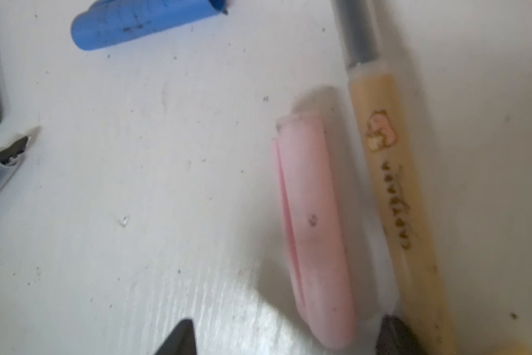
Question: Is pulling the tan pen at x=395, y=179 to the left in the photo a way to move it away from the pink cap at x=312, y=223?
Answer: no

Question: Would a block dropped immediately to the image-right of the tan pen at x=395, y=179 crowd the space between the tan pen at x=395, y=179 and the pink cap at x=312, y=223?
Answer: no

